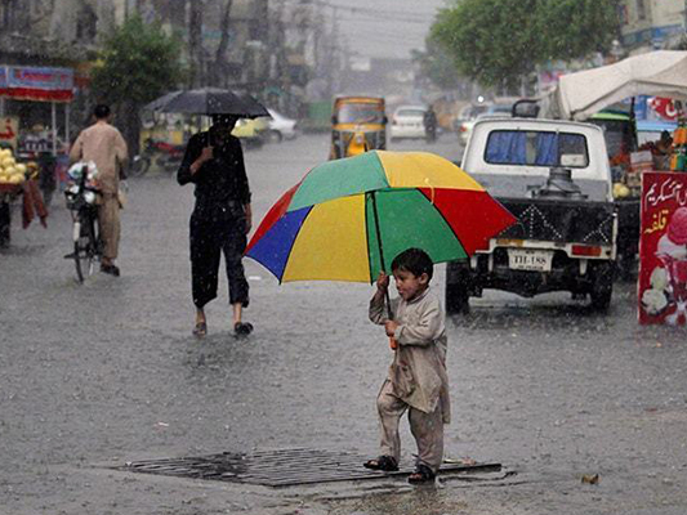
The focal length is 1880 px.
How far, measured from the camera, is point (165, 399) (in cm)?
1122

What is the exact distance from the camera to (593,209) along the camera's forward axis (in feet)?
53.2

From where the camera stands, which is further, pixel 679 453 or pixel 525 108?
pixel 525 108

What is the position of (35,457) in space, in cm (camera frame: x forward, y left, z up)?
(914, 150, -97)

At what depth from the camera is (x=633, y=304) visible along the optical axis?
17654 millimetres

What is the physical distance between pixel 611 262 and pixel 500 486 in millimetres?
8453

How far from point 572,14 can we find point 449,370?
46.9 m

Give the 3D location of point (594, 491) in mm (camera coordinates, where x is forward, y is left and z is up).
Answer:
(8127, -1090, -1015)

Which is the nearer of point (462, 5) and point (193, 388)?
point (193, 388)

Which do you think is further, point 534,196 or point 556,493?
point 534,196

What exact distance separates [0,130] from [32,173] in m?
6.90

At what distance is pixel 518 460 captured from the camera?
9138mm

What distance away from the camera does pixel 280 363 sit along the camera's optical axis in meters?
13.0

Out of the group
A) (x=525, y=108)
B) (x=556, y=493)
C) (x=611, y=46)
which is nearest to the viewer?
(x=556, y=493)

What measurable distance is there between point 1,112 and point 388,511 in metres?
37.4

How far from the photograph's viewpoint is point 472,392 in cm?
1161

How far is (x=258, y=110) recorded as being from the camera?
15018mm

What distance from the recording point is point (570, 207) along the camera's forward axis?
16180 millimetres

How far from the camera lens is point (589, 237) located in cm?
1626

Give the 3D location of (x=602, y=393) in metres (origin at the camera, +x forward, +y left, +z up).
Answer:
(11.54, -1.60, -0.84)

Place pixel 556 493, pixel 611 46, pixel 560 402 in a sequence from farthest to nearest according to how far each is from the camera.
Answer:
pixel 611 46
pixel 560 402
pixel 556 493

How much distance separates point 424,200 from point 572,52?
51.6m

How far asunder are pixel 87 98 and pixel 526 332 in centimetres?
4346
